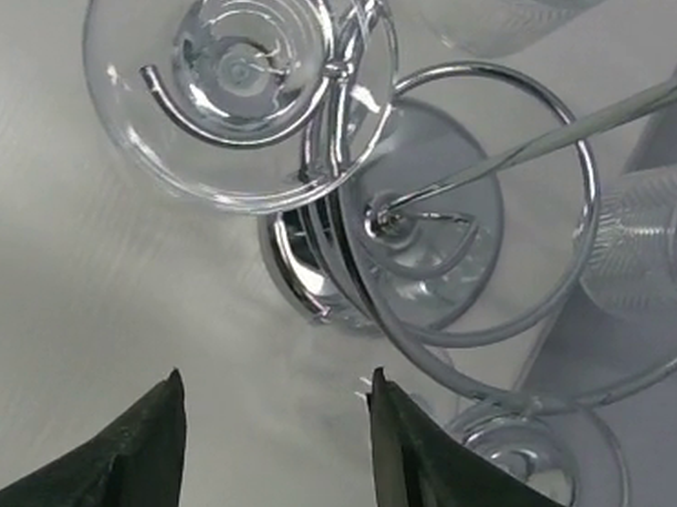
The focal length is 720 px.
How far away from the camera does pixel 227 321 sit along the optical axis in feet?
1.357

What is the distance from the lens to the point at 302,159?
171 millimetres

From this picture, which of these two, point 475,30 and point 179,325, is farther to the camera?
point 179,325

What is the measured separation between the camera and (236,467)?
16.21 inches

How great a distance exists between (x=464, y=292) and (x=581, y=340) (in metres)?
0.082

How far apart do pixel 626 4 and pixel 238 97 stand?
1.286 ft

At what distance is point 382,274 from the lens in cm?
43.5

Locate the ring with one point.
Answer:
(575, 155)

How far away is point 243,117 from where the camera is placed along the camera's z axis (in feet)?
0.556

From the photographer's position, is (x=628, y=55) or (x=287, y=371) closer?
(x=287, y=371)

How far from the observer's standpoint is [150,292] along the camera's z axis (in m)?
0.404

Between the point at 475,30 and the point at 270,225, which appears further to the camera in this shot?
the point at 270,225

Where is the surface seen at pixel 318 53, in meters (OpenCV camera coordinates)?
(-0.005, -0.047, 0.172)

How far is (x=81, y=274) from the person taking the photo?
396 millimetres

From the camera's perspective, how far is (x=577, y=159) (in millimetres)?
457

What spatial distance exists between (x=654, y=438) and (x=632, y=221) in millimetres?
137

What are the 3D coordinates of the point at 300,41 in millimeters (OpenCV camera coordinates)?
(-9, -50, 171)

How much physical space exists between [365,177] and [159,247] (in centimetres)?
12.9
